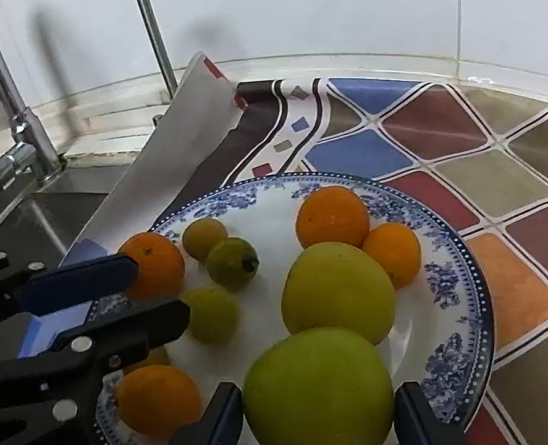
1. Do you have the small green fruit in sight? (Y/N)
Y
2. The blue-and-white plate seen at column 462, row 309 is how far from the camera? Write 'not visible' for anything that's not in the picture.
~16.1 centimetres
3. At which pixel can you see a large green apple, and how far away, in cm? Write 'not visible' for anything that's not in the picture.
column 319, row 398, 9.7 centimetres
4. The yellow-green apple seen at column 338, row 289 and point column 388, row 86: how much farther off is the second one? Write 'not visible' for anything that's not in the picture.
~15.4 centimetres
